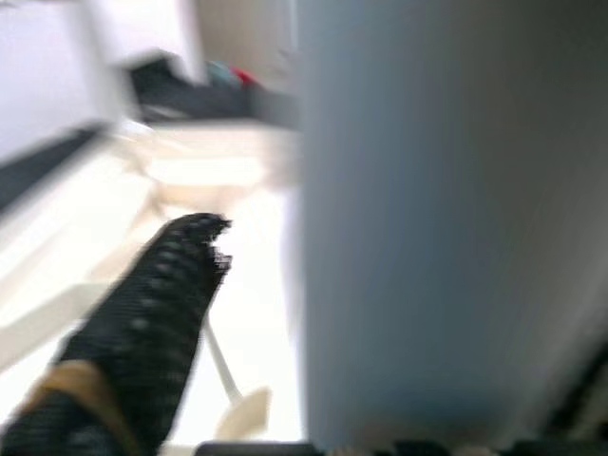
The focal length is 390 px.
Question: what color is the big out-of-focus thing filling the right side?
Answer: It's grey.

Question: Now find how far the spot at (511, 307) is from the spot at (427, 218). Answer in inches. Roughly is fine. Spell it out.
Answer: One inch.

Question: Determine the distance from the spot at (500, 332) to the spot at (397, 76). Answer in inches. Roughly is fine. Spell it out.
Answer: Two inches.

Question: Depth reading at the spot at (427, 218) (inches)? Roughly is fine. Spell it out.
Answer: Two inches.

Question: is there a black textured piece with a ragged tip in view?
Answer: Yes, there's one on the left side.

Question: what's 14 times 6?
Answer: 84

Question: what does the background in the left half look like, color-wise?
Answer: mostly bright white and cream

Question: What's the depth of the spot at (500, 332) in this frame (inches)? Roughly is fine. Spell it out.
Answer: Three inches.

